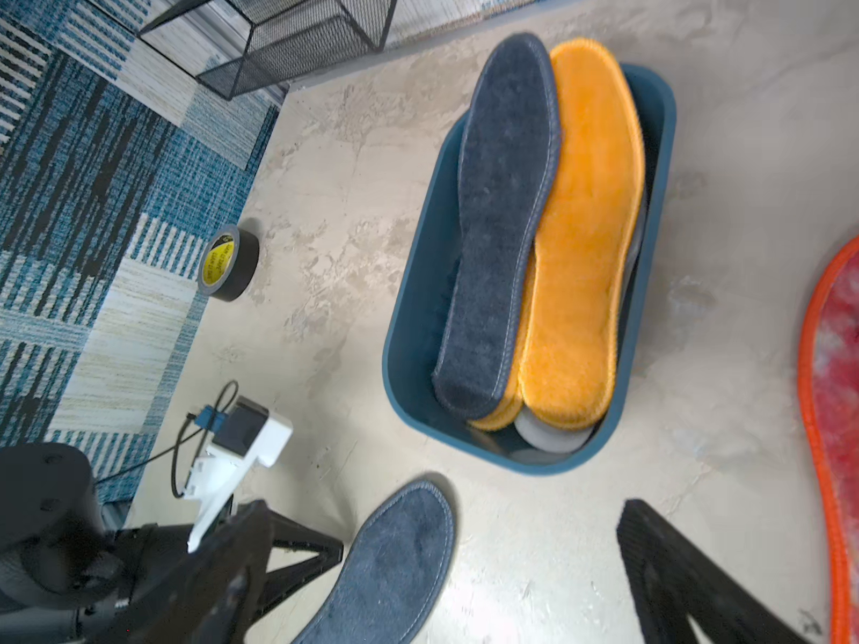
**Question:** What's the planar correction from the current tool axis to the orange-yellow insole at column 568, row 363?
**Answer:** Right: 79 mm, down: 43 mm

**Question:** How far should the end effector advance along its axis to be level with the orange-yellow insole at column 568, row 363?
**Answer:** 140 mm

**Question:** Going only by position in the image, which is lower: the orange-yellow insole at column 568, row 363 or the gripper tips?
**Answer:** The gripper tips

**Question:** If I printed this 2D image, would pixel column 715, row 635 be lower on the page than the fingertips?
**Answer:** Yes

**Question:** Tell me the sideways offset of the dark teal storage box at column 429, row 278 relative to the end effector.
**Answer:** Left: 16 mm

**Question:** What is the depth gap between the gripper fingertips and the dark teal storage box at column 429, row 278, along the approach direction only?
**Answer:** 217 mm

